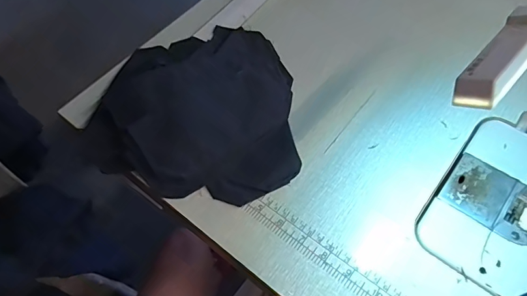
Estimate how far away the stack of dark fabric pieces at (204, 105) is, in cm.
42.9
